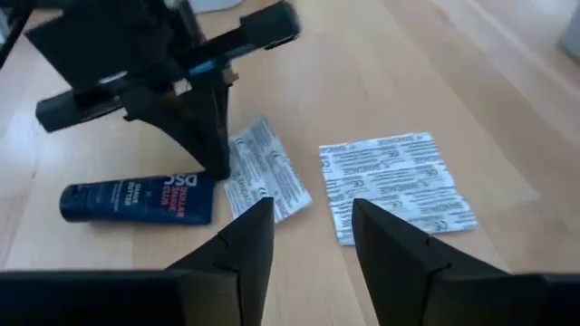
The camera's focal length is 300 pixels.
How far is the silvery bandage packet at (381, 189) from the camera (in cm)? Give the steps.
Physical span ~ 9.0 cm
Opposite edges: (327, 197), (452, 179)
Span in the image = sqrt((452 - 327)**2 + (197 - 179)**2) = 126 px
Distance = focal length * physical span / span in the image = 300 * 9.0 / 126 = 21.4 cm
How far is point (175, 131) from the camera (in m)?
0.20
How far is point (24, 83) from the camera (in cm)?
33.8
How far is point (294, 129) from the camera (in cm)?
25.3
